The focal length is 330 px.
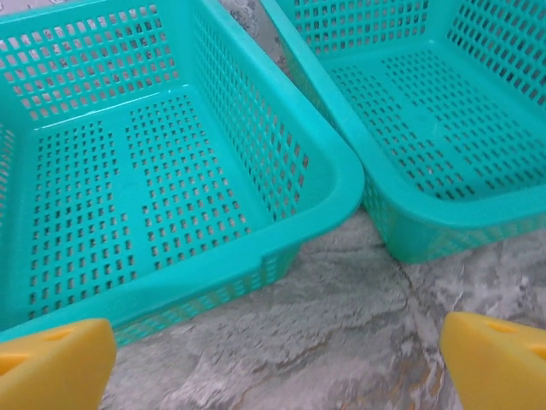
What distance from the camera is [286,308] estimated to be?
8.73 inches

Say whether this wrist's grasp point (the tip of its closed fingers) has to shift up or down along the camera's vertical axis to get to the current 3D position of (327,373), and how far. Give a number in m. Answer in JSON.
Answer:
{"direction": "down", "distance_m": 0.063}

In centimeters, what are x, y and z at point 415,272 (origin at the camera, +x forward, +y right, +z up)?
(23.1, 9.9, -4.6)

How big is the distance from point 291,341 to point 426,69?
0.341m

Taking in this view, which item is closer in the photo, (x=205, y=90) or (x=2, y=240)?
(x=2, y=240)

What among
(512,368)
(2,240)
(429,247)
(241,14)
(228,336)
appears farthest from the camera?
(241,14)

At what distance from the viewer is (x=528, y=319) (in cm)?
20.5

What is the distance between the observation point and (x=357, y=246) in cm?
24.7

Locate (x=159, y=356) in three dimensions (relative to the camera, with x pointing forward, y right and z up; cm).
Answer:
(20.8, -7.2, -9.5)

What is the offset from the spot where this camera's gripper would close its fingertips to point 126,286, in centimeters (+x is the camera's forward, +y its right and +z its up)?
(3.0, -5.6, 0.5)

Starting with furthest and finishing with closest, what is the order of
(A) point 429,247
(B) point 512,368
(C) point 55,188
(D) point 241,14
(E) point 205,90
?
1. (D) point 241,14
2. (E) point 205,90
3. (C) point 55,188
4. (A) point 429,247
5. (B) point 512,368

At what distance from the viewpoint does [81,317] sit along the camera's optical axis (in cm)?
11.7

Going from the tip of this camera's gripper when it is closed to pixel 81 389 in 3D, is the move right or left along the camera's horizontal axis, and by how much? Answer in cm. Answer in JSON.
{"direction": "left", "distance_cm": 4.7}

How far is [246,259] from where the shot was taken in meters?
0.128

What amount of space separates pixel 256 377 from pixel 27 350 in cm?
14.9

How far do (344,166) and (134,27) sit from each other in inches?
12.45

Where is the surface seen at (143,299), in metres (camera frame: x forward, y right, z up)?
(0.120, -0.047, -0.034)

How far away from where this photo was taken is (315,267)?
0.785 ft

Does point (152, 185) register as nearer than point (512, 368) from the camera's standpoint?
No

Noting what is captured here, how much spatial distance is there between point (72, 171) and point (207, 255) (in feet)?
0.846

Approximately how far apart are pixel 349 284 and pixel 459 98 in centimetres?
24.6

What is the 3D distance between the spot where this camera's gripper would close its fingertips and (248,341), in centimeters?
12.9

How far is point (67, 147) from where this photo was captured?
34.3cm

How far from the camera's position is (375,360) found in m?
0.197

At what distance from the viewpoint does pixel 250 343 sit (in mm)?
209

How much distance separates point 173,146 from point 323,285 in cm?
20.3

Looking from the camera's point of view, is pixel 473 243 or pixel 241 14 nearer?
pixel 473 243
